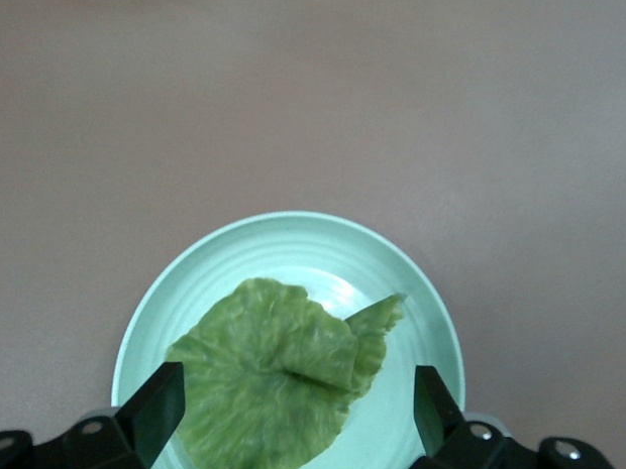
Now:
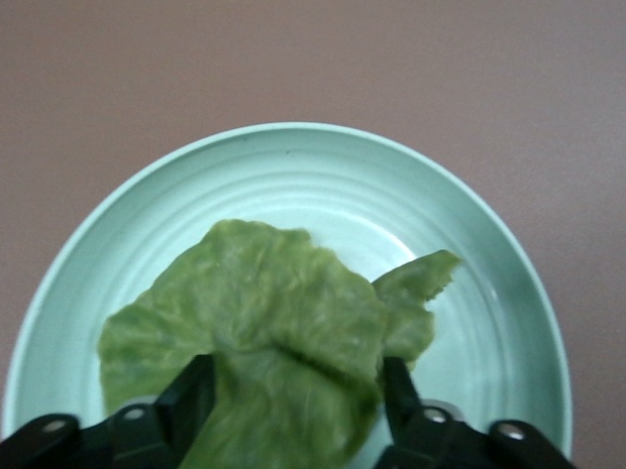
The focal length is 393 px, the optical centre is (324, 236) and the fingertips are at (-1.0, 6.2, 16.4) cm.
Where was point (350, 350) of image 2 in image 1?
[334, 370]
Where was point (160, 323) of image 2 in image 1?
[204, 349]
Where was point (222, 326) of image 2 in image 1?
[247, 354]
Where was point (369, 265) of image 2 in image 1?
[341, 308]
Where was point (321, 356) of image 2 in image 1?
[315, 376]
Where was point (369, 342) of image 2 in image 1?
[346, 364]
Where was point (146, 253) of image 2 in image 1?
[188, 300]
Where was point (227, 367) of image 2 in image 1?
[249, 382]
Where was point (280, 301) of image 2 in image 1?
[286, 338]
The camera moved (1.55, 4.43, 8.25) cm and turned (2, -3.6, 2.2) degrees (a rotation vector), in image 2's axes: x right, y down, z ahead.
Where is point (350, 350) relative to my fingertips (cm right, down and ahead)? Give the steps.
In image 1: (334, 370)
Lens distortion: small
Without the rotation = (334, 370) rotated by (-2, 3.6, -2.2) degrees = (365, 385)
Shift in y = 385 - 350 = 35 px
Pixels from centre = 385 - 236 = 149 px
Depth = (focal length × move down - pixels from centre × move ahead) / shift = (393 × 4.43 - 149 × 8.25) / 35 = (1740.99 - 1229.25) / 35 = 511.74 / 35 = 14.6 cm
Right of the camera = (x - centre x) × depth / focal length = (350 - 324) × 14.6 / 393 = 1.0 cm
Down from the camera = (y - centre y) × depth / focal length = (350 - 236) × 14.6 / 393 = 4.2 cm
Offset = (right, down, depth) - fingertips = (1.0, 4.2, 14.6) - (-1.0, 6.2, 16.4) = (2.0, -2.0, -1.8) cm
Would the fingertips close on that exact spot? no
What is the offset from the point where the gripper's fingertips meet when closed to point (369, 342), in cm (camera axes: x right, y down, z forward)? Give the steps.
In image 1: (346, 364)
Lens distortion: small
Without the rotation = (346, 364) rotated by (-2, 3.6, -2.2) degrees = (377, 379)
Shift in y = 379 - 342 = 37 px
Pixels from centre = 379 - 236 = 143 px
Depth = (focal length × move down - pixels from centre × move ahead) / shift = (393 × 4.43 - 143 × 8.25) / 37 = (1740.99 - 1179.75) / 37 = 561.24 / 37 = 15.2 cm
Right of the camera = (x - centre x) × depth / focal length = (369 - 324) × 15.2 / 393 = 1.7 cm
Down from the camera = (y - centre y) × depth / focal length = (342 - 236) × 15.2 / 393 = 4.1 cm
Offset = (right, down, depth) - fingertips = (1.7, 4.1, 15.2) - (-1.0, 6.2, 16.4) = (2.7, -2.1, -1.2) cm
Would the fingertips close on that exact spot? no
